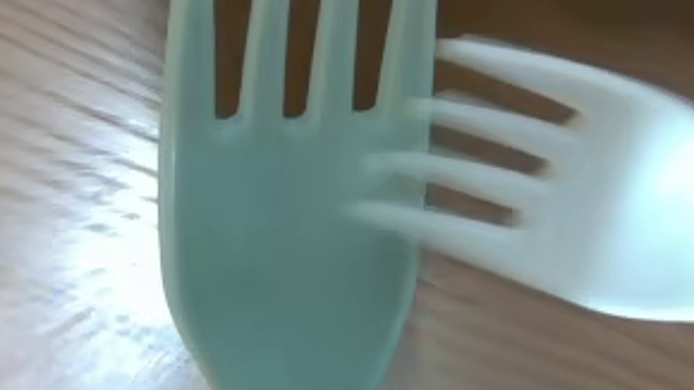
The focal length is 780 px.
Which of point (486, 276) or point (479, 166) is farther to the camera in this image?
point (486, 276)

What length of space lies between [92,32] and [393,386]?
0.264 ft

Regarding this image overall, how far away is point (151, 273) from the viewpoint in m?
0.132

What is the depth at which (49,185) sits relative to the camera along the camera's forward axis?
0.126 m

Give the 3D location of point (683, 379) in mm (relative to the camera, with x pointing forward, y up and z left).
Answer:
(144, -33, -60)

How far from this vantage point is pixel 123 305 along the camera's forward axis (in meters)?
0.134

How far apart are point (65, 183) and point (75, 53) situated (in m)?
0.022

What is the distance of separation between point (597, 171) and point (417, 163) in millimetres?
26

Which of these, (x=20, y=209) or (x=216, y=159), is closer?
(x=216, y=159)

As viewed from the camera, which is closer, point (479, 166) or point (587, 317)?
point (479, 166)

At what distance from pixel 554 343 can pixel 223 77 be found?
0.245 feet

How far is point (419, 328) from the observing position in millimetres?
138

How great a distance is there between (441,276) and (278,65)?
48mm

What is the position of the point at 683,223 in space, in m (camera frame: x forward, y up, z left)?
(0.115, -0.004, -0.048)

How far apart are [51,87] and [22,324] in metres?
0.044

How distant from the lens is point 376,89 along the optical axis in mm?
112

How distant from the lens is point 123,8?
117 mm

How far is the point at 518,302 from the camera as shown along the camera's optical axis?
0.137 metres

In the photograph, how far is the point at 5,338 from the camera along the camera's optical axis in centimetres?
13.6

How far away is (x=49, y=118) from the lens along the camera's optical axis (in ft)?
0.400

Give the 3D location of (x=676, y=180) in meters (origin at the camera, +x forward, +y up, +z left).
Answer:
(0.113, 0.002, -0.046)
